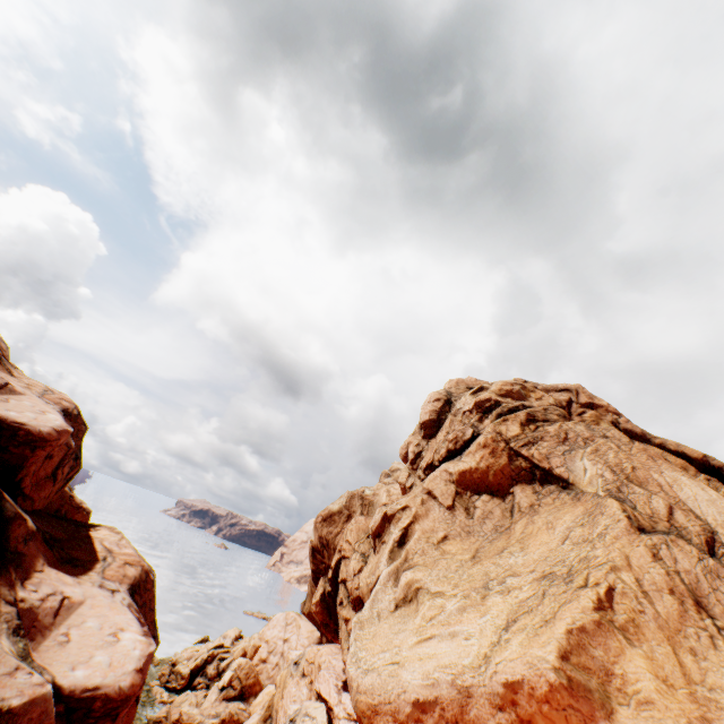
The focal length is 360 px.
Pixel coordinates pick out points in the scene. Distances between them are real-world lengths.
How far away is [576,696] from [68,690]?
1993cm

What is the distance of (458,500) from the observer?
70.1 feet

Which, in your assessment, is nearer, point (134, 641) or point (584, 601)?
point (584, 601)

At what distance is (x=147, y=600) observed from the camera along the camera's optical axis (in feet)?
78.4

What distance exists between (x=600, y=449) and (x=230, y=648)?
50389 millimetres

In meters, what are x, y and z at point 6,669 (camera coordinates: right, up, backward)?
(-12.60, -10.88, -12.82)

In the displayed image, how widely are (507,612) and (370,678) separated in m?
5.82

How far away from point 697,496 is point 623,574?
9.48 metres

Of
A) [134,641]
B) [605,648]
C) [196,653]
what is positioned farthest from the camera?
[196,653]

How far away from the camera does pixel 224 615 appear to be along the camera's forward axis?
249 feet

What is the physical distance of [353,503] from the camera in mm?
36906

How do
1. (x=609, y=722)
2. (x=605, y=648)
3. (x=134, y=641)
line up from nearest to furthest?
(x=609, y=722) < (x=605, y=648) < (x=134, y=641)

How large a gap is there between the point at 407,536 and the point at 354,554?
4.84 meters

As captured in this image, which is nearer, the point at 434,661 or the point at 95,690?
the point at 434,661

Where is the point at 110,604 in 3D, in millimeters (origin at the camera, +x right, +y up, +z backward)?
(-13982, -13480, -20109)

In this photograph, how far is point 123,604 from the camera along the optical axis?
816 inches

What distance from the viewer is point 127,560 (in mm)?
24500

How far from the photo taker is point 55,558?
826 inches

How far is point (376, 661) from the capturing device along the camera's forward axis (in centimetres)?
1380

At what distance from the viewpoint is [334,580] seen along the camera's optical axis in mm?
25281

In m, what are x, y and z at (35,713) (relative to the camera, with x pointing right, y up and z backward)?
(-11.46, -12.33, -12.71)

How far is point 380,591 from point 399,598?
955 mm
